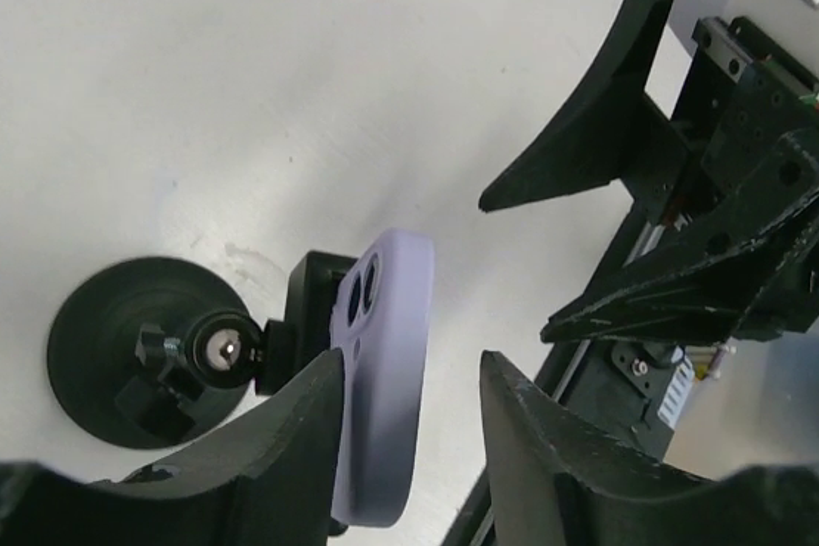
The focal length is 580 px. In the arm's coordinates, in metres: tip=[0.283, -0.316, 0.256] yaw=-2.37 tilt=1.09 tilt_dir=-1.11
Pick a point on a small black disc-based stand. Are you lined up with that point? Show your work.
Small black disc-based stand: at (101, 329)
Spot straight below the gripper: (411, 362)
Gap right in the image ≈ -0.065 m
Gap up in the image ≈ 0.019 m
Image right, in the arm's axes = (cos(yaw), sin(yaw)) = (cos(-2.37), sin(-2.37)) = (-0.717, -0.697)
Image up, in the arm's axes = (-sin(yaw), cos(yaw)) = (0.697, -0.717)
Move = gap right · image right + gap up · image up = -0.065 · (-0.717, -0.697) + 0.019 · (0.697, -0.717) = (0.060, 0.032) m
Target = tip + move = (0.283, -0.316) + (0.060, 0.032) = (0.343, -0.284) m
Length of the move = √(0.060² + 0.032²) = 0.068 m
Lined up (within 0.02 m)? 0.068 ≥ 0.02, so no
